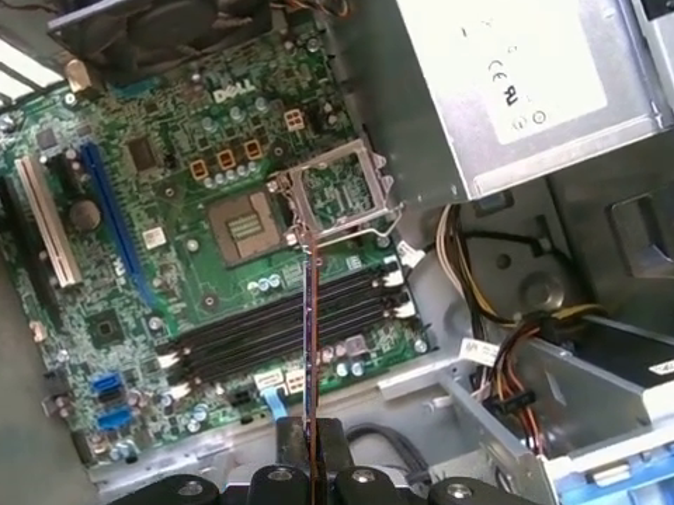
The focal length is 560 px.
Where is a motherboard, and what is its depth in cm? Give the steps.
Pixel: (143, 202)
Endpoints: (21, 299), (381, 185)
Apparent span = √((381 − 21)² + (299 − 185)²) = 378 px
Physical span ≈ 24.4 cm
Distance = focal length × physical span / apparent span = 560 × 24.4 / 378 = 36.1 cm
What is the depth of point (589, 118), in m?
0.21
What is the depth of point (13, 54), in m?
0.29
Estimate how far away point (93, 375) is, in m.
0.37
